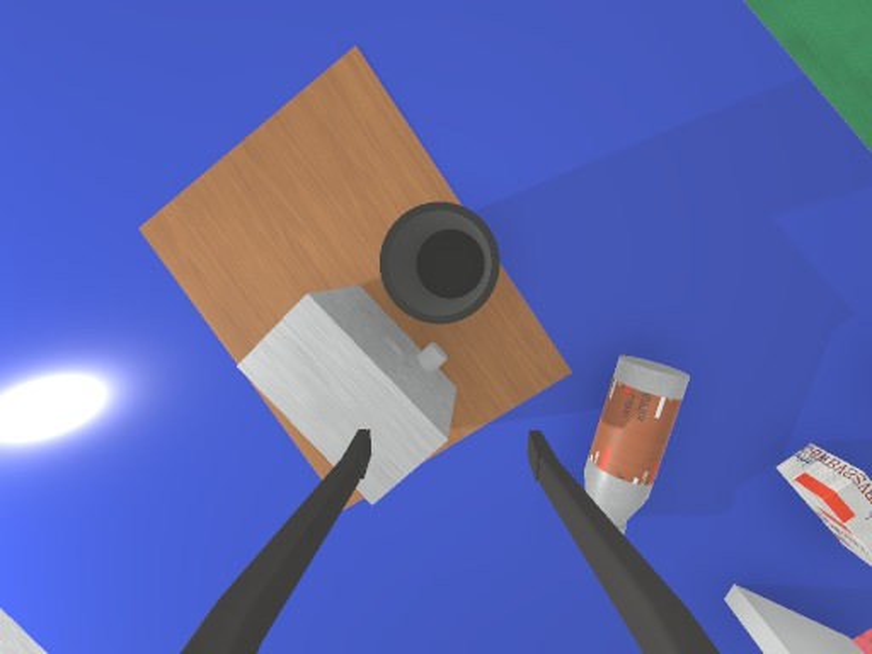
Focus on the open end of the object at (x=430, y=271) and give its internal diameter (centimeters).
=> 5
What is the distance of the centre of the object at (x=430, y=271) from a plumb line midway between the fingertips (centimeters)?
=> 7
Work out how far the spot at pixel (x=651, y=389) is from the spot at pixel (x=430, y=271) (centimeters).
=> 17
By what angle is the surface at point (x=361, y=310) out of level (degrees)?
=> 90
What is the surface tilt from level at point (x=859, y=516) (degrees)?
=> 0
